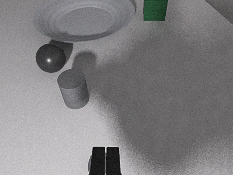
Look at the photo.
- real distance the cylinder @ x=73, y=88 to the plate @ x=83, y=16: 223 millimetres.
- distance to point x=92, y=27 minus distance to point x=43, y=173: 164 millimetres.
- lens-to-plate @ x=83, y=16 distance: 407 millimetres.
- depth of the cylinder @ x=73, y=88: 238 millimetres.
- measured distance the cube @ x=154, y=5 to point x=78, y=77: 216 millimetres.
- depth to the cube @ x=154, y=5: 371 millimetres.
